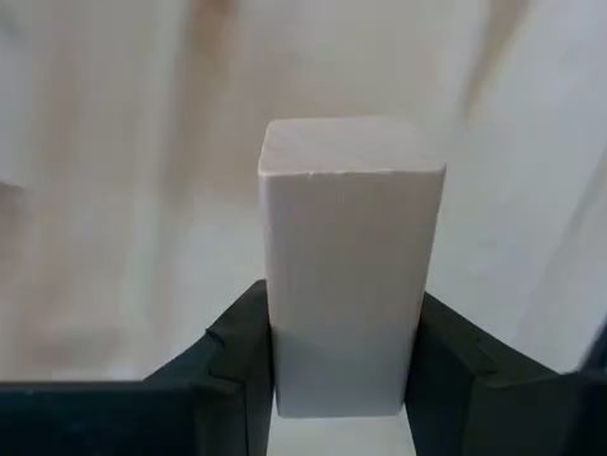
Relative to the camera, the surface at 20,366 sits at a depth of 155 millimetres.
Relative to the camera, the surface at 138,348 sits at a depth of 163 millimetres.
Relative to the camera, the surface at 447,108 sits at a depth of 151 millimetres.
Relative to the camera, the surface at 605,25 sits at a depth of 151 millimetres.
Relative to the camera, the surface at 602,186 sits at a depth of 178 millimetres.
